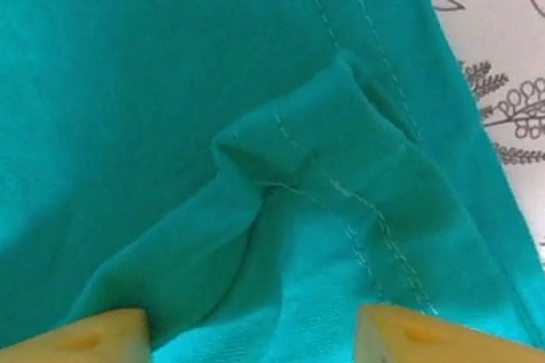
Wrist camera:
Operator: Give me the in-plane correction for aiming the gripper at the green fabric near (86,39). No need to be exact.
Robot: Shift 0.03 m to the left and 0.04 m up.
